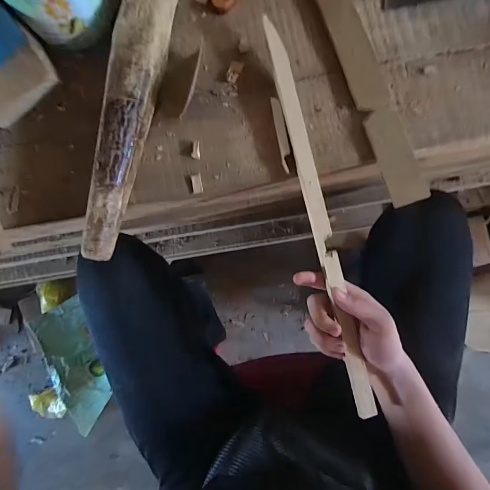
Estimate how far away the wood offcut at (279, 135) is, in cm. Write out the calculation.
Edge pixels: (274, 97), (289, 174)
True size: about 8.4 cm
Size in pixels = sqrt((289 - 274)^2 + (174 - 97)^2) = 78 px
Focal length: about 310 px
Distance = focal length * true size / size in pixels = 310 * 8.4 / 78 = 33.4 cm
